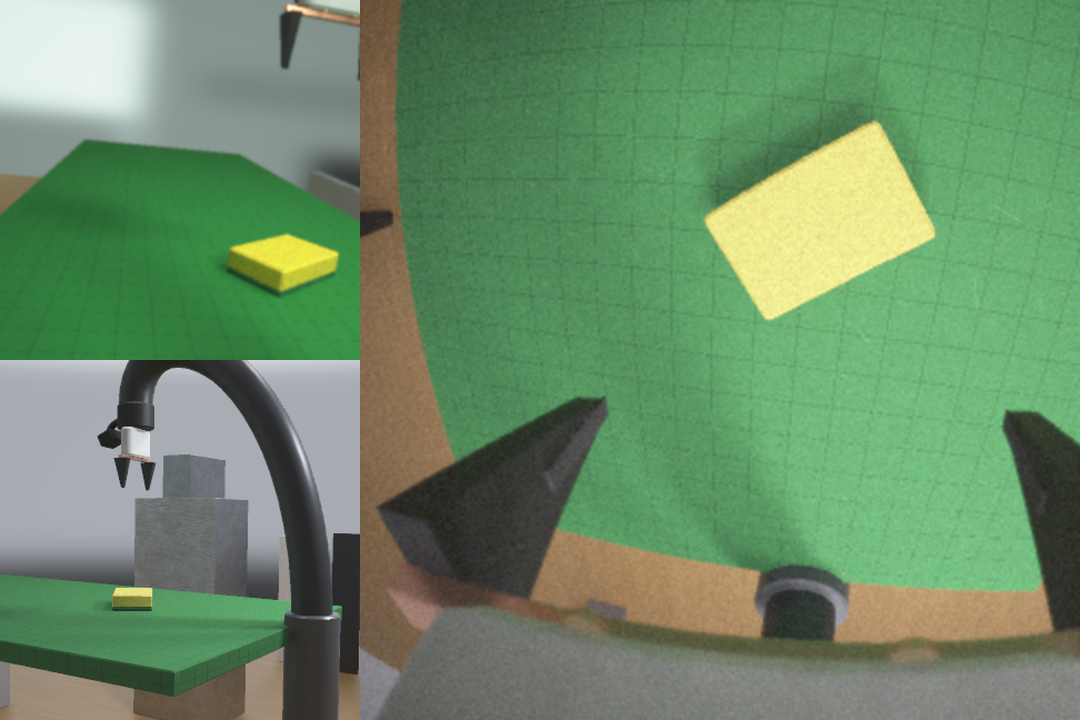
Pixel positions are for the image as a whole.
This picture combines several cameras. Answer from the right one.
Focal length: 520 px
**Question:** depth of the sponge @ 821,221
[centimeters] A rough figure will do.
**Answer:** 27 centimeters

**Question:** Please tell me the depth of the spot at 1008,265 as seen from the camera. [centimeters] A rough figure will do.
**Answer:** 28 centimeters

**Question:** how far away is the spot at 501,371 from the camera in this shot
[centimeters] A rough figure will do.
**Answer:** 43 centimeters

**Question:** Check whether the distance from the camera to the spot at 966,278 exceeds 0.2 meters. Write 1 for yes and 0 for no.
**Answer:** 1

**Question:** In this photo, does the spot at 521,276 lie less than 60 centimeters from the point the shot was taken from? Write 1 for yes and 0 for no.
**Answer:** 1

